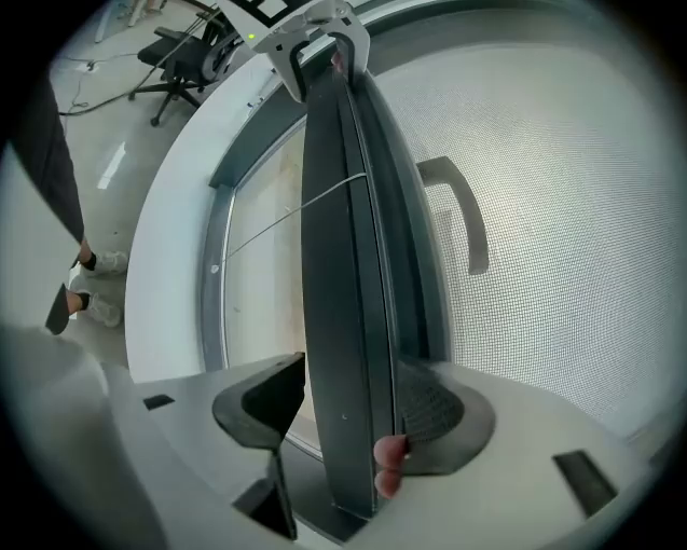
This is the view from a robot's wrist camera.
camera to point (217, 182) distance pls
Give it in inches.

20.4 in.

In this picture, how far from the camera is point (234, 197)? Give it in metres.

0.579 m.

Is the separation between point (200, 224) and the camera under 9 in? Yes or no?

No.

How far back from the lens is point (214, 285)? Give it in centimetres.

50.9 cm.

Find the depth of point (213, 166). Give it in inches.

20.2 in.

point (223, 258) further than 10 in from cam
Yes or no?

Yes.

